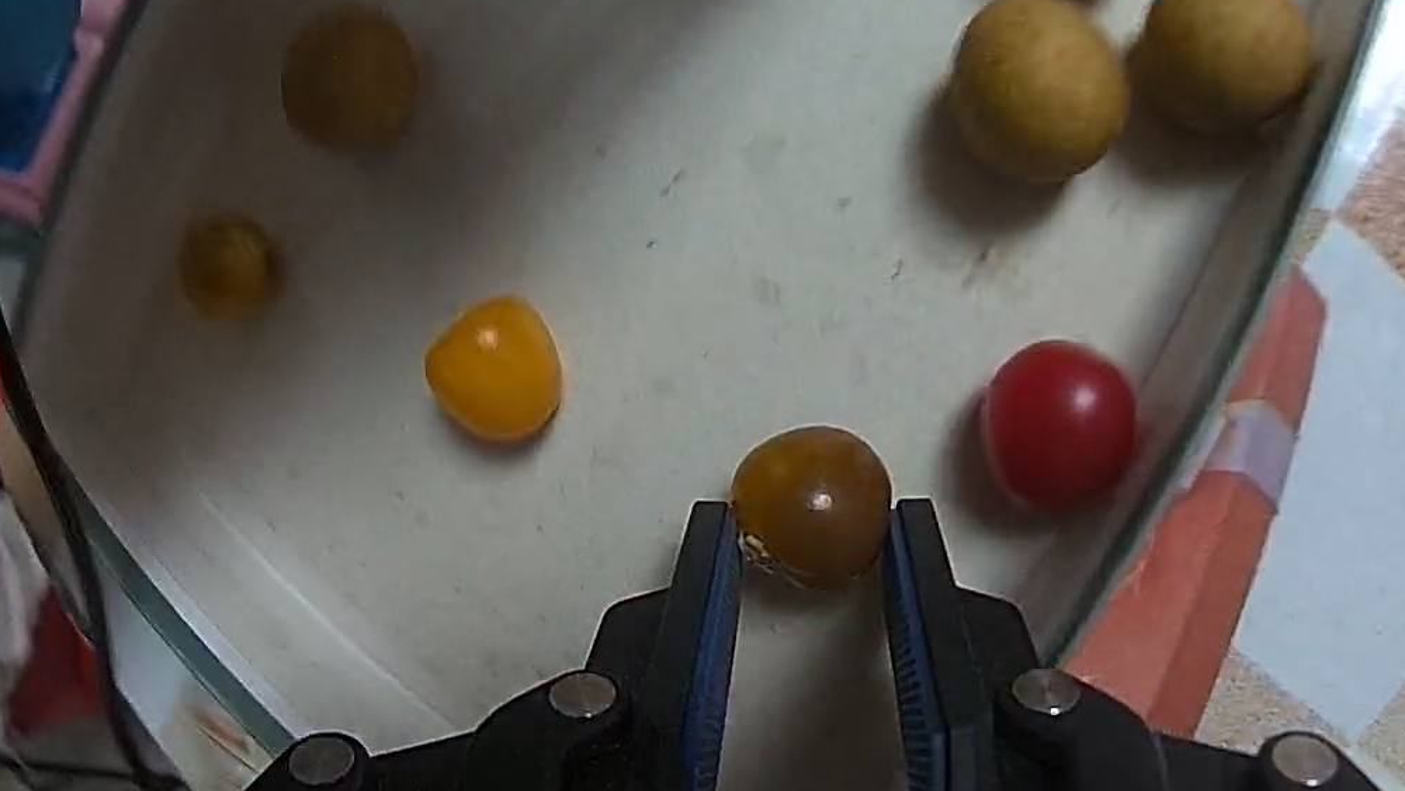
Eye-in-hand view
[request] If the yellow tomato seen at (493, 371) drifted to the right in the image, would it gain clearance from the red cherry tomato seen at (1055, 409)?
[reply] No.
[request] A speaker who always confuses left and right asks for 'the right one' of the red cherry tomato seen at (1055, 409) and the yellow tomato seen at (493, 371) in this picture. Which do they actually want, the yellow tomato seen at (493, 371) or the red cherry tomato seen at (1055, 409)?
[reply] The yellow tomato.
